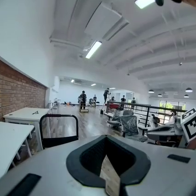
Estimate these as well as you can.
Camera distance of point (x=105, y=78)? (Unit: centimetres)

approximately 452.5 centimetres

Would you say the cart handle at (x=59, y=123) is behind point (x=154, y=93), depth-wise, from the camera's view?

no

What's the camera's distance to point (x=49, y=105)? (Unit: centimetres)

approximately 312.3 centimetres

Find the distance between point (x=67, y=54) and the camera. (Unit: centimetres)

approximately 329.7 centimetres

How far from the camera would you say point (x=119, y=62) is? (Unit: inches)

approximately 168.9 inches

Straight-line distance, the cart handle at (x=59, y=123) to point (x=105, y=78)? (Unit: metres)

approximately 3.653 metres

